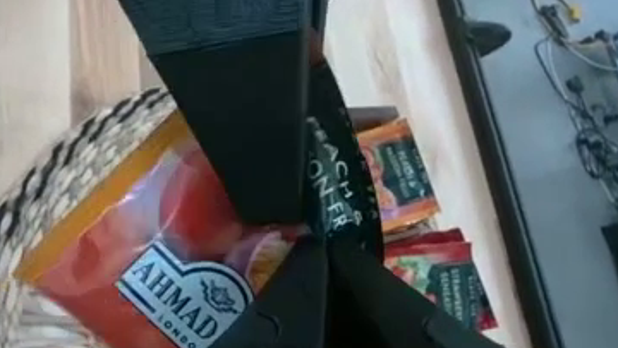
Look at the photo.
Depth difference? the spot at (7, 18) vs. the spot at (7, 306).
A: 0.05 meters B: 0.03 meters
A
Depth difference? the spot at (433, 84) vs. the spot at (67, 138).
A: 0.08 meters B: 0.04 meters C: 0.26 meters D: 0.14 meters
C
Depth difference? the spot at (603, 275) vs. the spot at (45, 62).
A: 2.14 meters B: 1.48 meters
A
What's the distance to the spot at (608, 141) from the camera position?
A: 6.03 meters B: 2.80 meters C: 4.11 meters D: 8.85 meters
B
